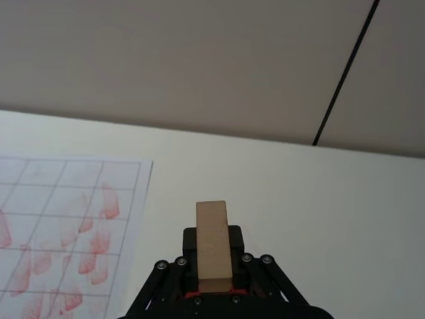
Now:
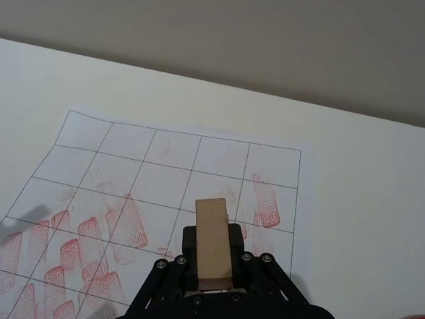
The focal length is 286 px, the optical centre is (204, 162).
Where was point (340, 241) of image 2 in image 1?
[162, 221]
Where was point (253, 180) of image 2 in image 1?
[102, 187]
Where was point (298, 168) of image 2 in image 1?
[137, 175]
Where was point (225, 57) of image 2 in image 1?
[88, 102]
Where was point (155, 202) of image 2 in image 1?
[22, 213]
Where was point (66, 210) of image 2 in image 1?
out of view
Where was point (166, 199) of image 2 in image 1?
[31, 209]
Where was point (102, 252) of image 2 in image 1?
out of view
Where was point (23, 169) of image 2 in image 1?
out of view
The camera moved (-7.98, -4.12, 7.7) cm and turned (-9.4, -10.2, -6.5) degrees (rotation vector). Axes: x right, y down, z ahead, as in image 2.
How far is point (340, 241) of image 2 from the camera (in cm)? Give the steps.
Match in image 1: (162, 221)
Lens distortion: small
Without the rotation = (162, 221) rotated by (9.4, 10.2, 6.5) degrees = (210, 171)
Parallax in x = 210 - 340 = -130 px
Pixels from centre = 210 - 204 = 6 px
Depth = (focal length * move right - pixels from centre * move ahead) / parallax = (286 * (-7.98) - 6 * 7.7) / (-130) = (-2282.28 - 46.2) / (-130) = -2328.48 / (-130) = 17.9 cm
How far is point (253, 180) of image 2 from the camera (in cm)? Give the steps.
Match in image 1: (102, 187)
Lens distortion: small
Without the rotation = (102, 187) rotated by (9.4, 10.2, 6.5) degrees = (157, 131)
Parallax in x = 157 - 253 = -96 px
Pixels from centre = 157 - 204 = -47 px
Depth = (focal length * move right - pixels from centre * move ahead) / parallax = (286 * (-7.98) - (-47) * 7.7) / (-96) = (-2282.28 - (-361.9)) / (-96) = -1920.38 / (-96) = 20.0 cm
